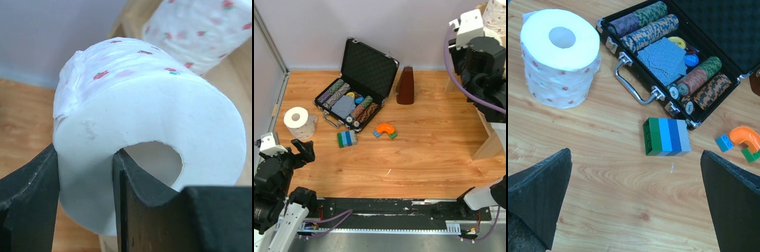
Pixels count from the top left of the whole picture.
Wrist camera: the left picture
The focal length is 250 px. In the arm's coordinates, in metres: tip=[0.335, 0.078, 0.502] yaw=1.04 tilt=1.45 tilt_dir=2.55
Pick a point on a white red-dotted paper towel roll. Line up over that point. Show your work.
White red-dotted paper towel roll: at (143, 97)
Going straight down, the gripper lands at: (86, 149)
Offset right in the picture ≈ 0.010 m
Offset up in the picture ≈ 0.008 m
Picture right, in the arm's axes = (cos(yaw), sin(yaw)) = (cos(1.04), sin(1.04)) = (0.506, 0.862)
Picture up, in the arm's axes = (-sin(yaw), cos(yaw)) = (-0.862, 0.506)
Move = offset right × picture right + offset up × picture up = 0.010 × (0.506, 0.862) + 0.008 × (-0.862, 0.506) = (-0.002, 0.013) m
New position = tip + move = (0.335, 0.078) + (-0.002, 0.013) = (0.333, 0.091) m
Length of the move = √((-0.002)² + 0.013²) = 0.013 m
Lined up before the move (within 0.02 m)? 0.013 < 0.02, so yes
